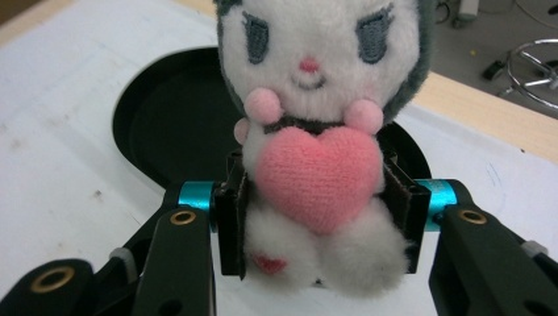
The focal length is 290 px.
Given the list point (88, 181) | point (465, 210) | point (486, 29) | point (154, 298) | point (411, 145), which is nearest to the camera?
point (154, 298)

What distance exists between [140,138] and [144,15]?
0.214 meters

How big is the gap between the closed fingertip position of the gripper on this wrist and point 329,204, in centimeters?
4.0

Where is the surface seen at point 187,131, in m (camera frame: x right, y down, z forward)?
(-0.092, -0.027, 0.288)

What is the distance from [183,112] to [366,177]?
0.854 feet

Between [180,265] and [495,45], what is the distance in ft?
5.034

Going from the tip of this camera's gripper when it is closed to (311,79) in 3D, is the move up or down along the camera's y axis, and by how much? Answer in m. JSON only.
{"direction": "up", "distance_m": 0.027}

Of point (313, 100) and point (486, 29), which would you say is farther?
point (486, 29)

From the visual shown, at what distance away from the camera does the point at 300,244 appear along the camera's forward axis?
3.07 inches

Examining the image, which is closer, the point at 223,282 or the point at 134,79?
the point at 223,282

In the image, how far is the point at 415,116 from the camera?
27.5 cm

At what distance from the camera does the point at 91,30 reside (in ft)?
1.273

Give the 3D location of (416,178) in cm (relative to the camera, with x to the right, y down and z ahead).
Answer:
(10.9, 1.7, 22.7)

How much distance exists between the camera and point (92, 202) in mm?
259

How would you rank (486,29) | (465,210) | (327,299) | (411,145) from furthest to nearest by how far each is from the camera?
(486,29) > (411,145) > (327,299) > (465,210)

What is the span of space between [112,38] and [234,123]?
0.758 ft

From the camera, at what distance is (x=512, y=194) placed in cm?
23.0

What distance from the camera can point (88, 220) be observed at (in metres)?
0.251

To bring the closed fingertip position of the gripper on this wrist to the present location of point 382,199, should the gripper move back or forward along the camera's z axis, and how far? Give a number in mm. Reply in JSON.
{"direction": "back", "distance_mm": 25}

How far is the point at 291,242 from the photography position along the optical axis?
0.078 metres

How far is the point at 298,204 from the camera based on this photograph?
2.92 inches

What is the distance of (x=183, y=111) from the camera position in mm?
300

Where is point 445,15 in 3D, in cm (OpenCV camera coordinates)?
(76.6, -65.4, 130.4)

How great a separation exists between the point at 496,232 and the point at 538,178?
0.788 feet

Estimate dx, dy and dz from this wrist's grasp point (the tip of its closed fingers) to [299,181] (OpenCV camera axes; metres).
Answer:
(-0.004, -0.001, -0.040)

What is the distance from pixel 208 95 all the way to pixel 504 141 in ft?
0.972

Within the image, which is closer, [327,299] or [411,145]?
[327,299]
